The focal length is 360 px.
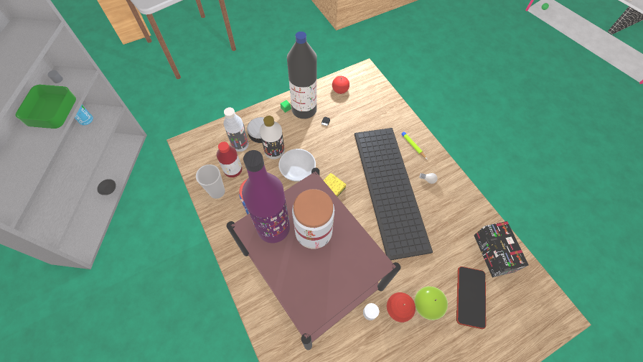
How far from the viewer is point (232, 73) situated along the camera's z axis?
7.029 feet

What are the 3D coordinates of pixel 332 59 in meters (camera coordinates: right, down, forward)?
(0.068, -0.739, 2.204)

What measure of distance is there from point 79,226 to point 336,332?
54.63 inches

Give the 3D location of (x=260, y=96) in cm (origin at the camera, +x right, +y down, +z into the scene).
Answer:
(-34.7, -48.2, 206.3)

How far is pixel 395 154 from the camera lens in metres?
1.155

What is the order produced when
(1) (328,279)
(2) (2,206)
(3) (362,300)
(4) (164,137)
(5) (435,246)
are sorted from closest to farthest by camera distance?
(1) (328,279) < (3) (362,300) < (5) (435,246) < (2) (2,206) < (4) (164,137)

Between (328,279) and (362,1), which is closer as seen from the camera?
(328,279)

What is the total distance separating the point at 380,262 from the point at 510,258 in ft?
1.287

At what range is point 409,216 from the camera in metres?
1.056

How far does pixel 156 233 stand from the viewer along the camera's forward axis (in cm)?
167.4

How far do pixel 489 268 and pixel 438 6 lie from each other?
205.9cm

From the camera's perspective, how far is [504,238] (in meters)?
0.965

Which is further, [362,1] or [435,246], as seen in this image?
[362,1]

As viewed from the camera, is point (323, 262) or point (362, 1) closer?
point (323, 262)

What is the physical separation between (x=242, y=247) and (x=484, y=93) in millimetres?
1766

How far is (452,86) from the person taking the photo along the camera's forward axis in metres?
2.116

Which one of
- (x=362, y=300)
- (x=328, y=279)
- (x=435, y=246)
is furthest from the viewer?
(x=435, y=246)

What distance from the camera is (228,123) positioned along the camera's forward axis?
1.055 m

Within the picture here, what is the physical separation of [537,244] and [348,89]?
3.794ft

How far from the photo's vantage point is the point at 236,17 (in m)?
2.373

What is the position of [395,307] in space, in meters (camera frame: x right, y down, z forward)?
(0.182, 0.314, 0.894)

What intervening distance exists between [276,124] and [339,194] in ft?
0.926

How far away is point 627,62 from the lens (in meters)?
2.208
